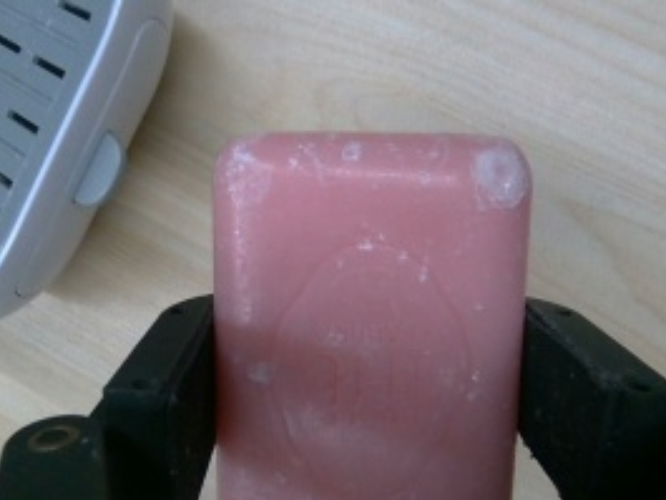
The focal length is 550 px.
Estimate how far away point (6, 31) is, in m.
0.157
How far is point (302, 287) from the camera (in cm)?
8.2
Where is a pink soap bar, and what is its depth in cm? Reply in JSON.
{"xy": [373, 222], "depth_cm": 8.0}
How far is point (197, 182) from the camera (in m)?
0.182
